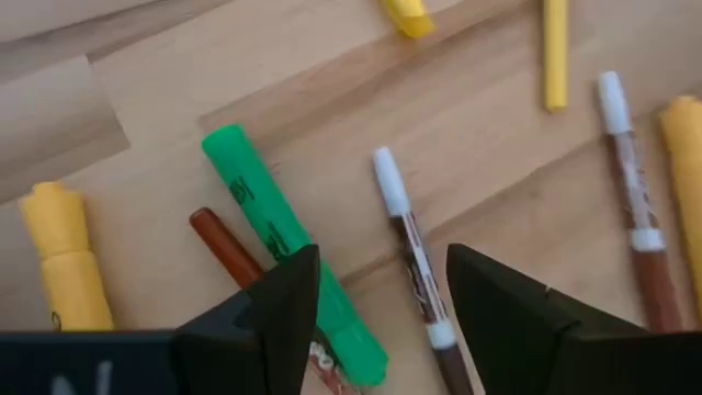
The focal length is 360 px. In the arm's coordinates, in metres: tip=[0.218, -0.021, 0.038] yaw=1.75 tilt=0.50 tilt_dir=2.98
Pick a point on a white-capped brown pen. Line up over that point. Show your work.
White-capped brown pen: pixel (414, 247)
Spot straight below the gripper: (356, 257)
Error right in the picture ≈ 0.024 m
Error up in the picture ≈ 0.004 m
Picture right, in the arm's axes = (cos(yaw), sin(yaw)) = (cos(1.75), sin(1.75)) = (-0.178, 0.984)
Picture up, in the arm's axes = (-sin(yaw), cos(yaw)) = (-0.984, -0.178)
Move = error right · picture right + error up · picture up = 0.024 · (-0.178, 0.984) + 0.004 · (-0.984, -0.178) = (-0.008, 0.023) m
New position = tip + move = (0.218, -0.021) + (-0.008, 0.023) = (0.210, 0.002) m
Length of the move = √((-0.008)² + 0.023²) = 0.024 m
Already lined up (within 0.02 m)? 0.024 ≥ 0.02, so no
